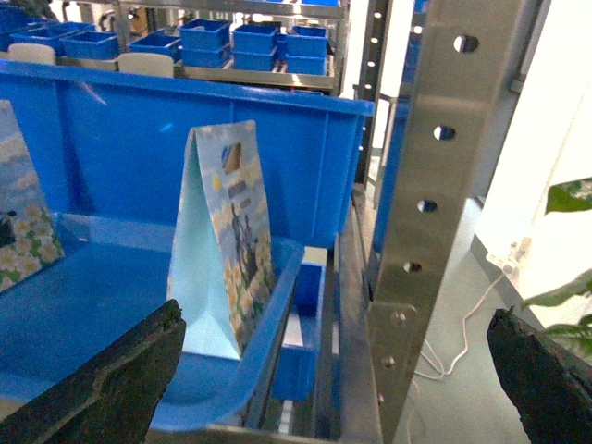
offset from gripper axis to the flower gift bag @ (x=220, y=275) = Left by 6.6cm, down by 8.0cm.
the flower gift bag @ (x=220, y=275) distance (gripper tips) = 16.0cm.
